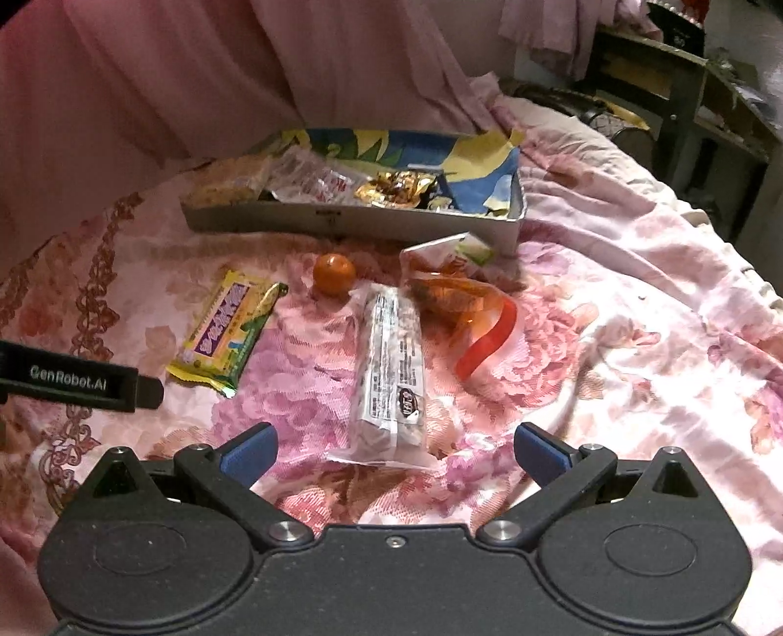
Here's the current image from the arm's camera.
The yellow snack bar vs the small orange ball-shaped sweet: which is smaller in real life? the small orange ball-shaped sweet
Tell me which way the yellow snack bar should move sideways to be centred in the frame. right
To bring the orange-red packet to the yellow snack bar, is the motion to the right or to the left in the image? left
